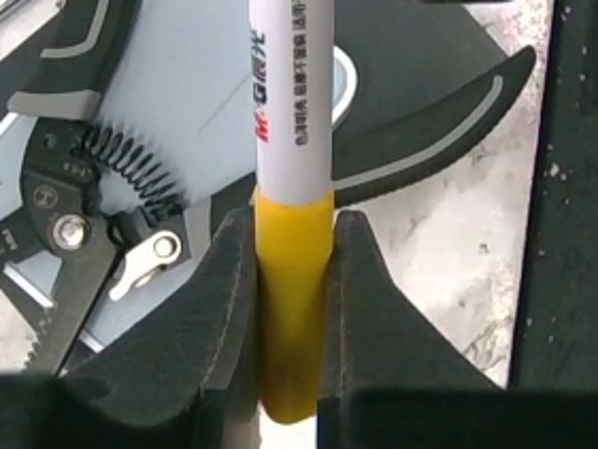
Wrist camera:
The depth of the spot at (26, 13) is 0.273 meters.
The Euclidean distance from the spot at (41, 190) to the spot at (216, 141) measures 0.046 meters.
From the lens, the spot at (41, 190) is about 0.218 meters away.
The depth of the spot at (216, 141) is 0.223 meters.
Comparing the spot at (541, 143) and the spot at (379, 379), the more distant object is the spot at (541, 143).
